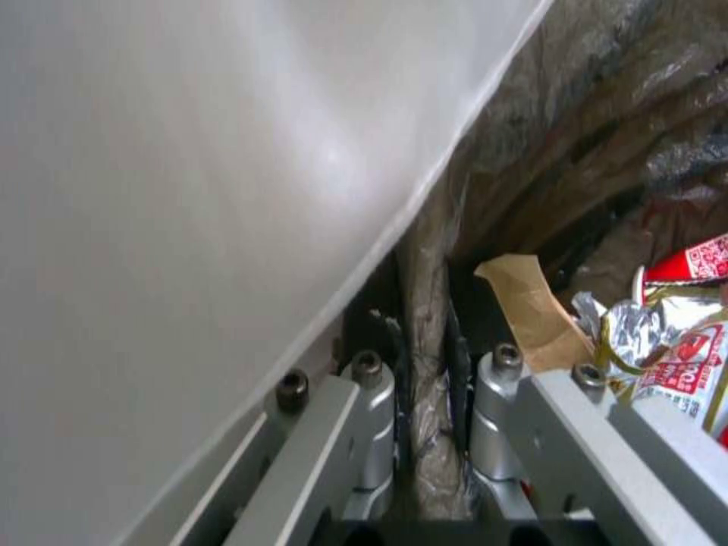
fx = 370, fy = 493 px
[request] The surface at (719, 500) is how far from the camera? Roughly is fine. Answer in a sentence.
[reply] The camera depth at the surface at (719, 500) is 0.06 m.
